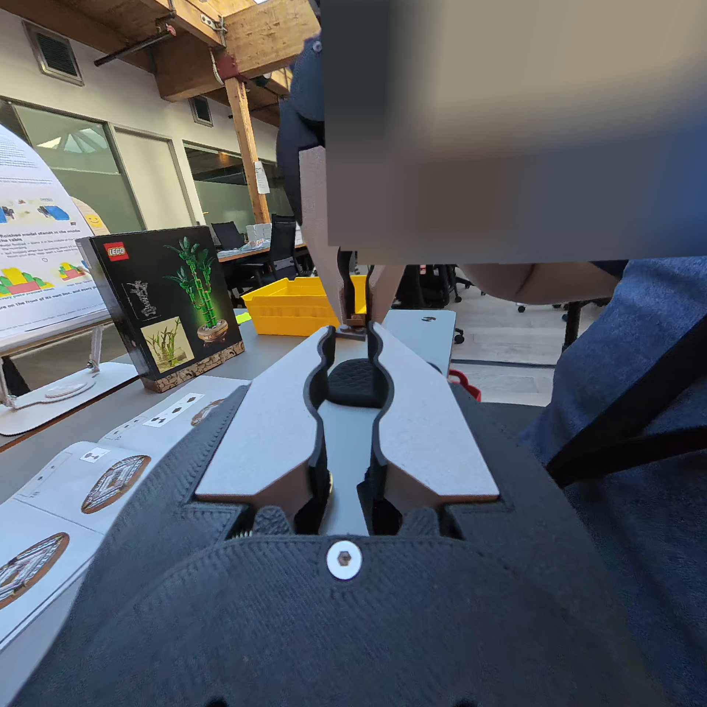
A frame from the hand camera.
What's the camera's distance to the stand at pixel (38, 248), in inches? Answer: about 19.1 in
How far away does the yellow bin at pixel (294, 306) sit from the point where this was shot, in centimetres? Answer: about 67.9 cm
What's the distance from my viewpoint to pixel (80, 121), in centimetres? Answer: about 362.8 cm
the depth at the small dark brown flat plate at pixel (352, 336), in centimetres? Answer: about 16.2 cm
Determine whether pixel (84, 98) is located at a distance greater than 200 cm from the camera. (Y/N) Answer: Y
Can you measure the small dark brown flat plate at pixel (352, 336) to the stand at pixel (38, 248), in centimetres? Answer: about 63.0 cm
